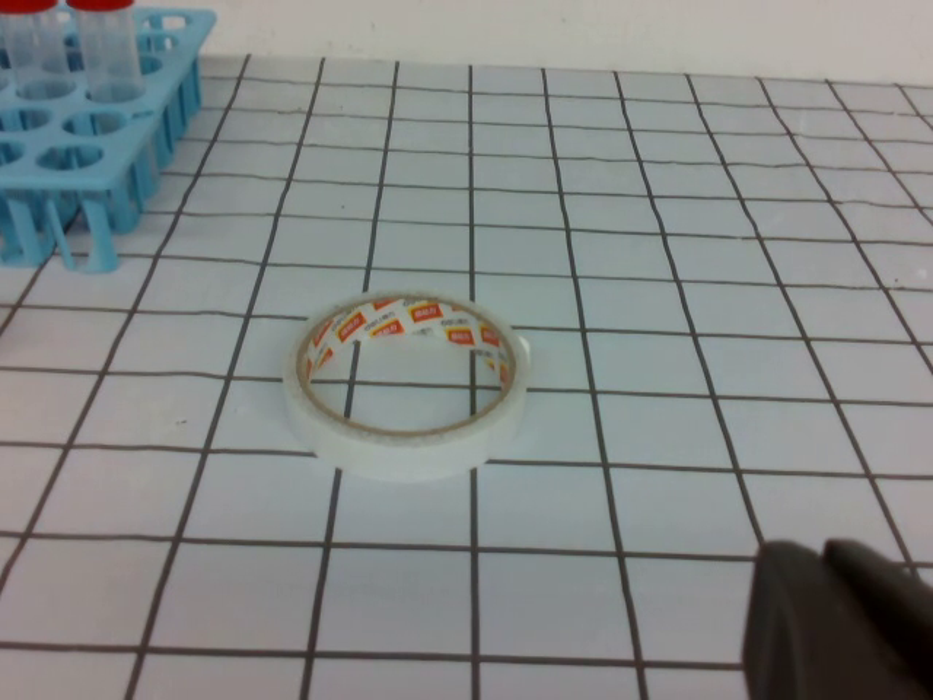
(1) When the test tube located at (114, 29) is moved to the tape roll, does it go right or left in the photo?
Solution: right
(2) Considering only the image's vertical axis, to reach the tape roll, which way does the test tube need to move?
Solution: down
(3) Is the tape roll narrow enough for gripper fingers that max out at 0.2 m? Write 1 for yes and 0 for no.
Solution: 1
